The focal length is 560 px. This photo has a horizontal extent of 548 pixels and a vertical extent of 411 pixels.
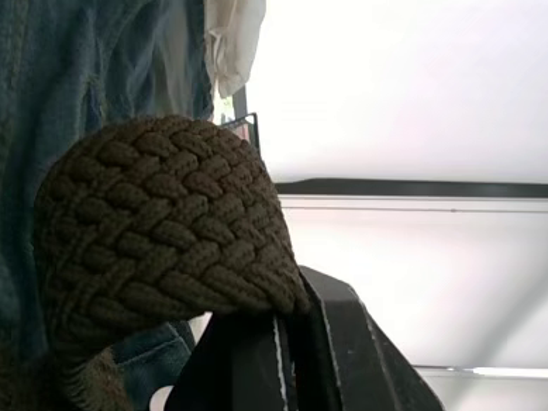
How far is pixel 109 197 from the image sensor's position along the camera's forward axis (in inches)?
2.98

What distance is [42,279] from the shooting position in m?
0.08

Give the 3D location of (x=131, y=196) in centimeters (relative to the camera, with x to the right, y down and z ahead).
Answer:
(-2.0, -0.1, 7.5)

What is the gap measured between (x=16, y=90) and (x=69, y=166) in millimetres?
91

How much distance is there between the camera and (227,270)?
0.07 meters

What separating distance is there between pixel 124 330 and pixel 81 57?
6.36 inches

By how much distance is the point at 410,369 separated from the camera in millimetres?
71

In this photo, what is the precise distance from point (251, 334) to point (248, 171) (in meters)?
0.03

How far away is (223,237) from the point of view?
76 mm

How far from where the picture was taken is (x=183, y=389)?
0.07m

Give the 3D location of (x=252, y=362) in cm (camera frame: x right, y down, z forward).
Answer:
(-0.3, 2.0, 6.8)

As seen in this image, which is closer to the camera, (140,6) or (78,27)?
(78,27)

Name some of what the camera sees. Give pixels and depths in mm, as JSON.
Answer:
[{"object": "belt", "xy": [155, 230], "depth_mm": 73}]

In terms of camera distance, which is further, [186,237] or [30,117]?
[30,117]

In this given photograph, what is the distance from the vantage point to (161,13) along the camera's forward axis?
315 mm

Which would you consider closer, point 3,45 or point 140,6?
point 3,45

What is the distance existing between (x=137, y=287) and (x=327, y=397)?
0.03 meters

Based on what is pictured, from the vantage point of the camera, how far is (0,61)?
0.484 ft
